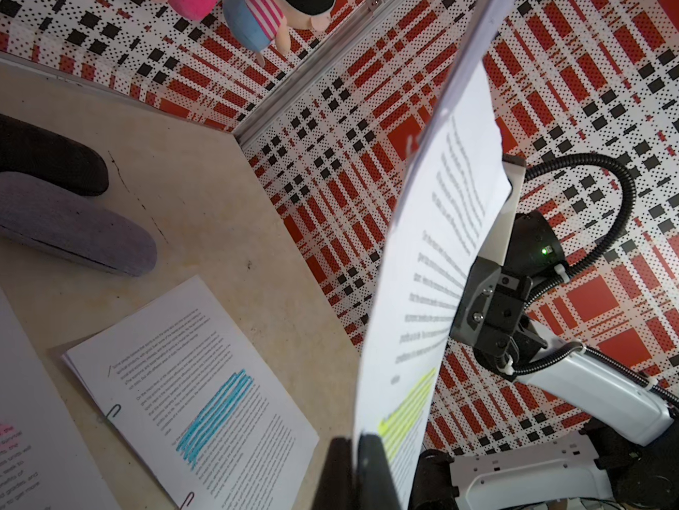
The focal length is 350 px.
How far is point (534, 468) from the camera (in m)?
0.461
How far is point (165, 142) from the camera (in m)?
0.608
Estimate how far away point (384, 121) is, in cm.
80.4
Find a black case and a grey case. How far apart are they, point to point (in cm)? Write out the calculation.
Black case: at (6, 146), depth ≈ 33.9 cm
Grey case: at (67, 223), depth ≈ 34.9 cm
Offset in the image plane ≈ 8.6 cm
Depth offset = 34.9 - 33.9 = 1.0 cm
Total distance = √(offset in the image plane² + depth offset²) = √(8.6² + 1.0²) = 8.7 cm
